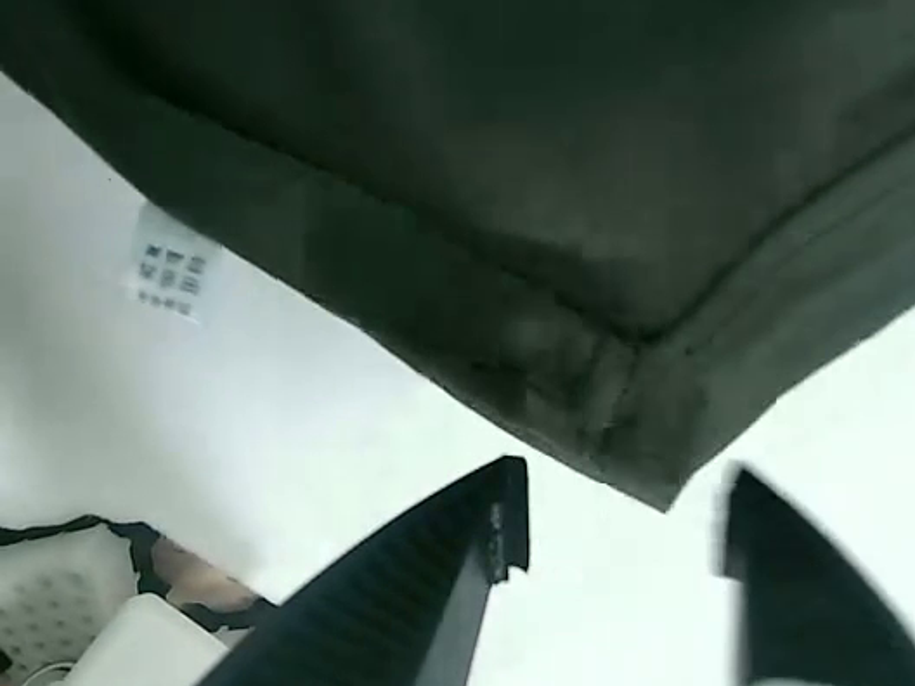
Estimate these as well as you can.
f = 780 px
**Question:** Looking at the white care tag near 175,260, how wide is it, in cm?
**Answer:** 2

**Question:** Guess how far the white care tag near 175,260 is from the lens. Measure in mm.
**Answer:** 172

